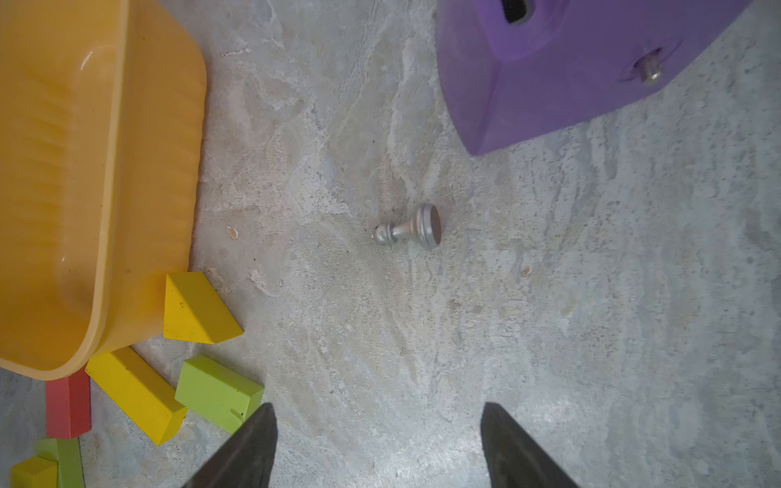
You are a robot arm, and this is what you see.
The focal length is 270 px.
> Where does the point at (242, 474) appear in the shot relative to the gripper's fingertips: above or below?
In the shot, the point at (242, 474) is below the gripper's fingertips.
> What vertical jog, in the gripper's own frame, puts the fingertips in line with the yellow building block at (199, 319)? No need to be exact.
It's 3 centimetres down.
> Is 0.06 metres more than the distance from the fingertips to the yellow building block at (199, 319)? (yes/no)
No.
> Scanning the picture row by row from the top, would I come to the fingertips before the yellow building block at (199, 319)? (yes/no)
No.
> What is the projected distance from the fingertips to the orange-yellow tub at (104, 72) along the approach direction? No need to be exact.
It's 22 centimetres.
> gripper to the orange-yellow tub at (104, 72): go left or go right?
Left, no doubt.
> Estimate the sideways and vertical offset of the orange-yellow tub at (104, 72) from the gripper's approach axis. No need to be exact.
Go 24 centimetres left and 12 centimetres up.
